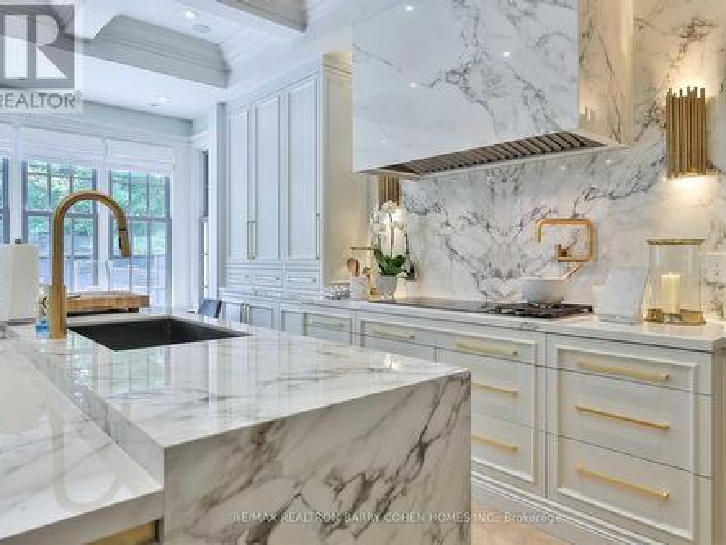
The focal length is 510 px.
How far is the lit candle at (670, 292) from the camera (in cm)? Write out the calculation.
Endpoints: (670, 272), (670, 313)
Actual span ≈ 17.5 cm
Apparent span = 313 − 272 = 41 px
Depth = focal length × actual span / apparent span = 510 × 17.5 / 41 = 217.7 cm
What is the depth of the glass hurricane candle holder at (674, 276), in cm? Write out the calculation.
Endpoints: (674, 238), (674, 323)
Actual span ≈ 36.0 cm
Apparent span = 323 − 238 = 85 px
Depth = focal length × actual span / apparent span = 510 × 36.0 / 85 = 216.0 cm
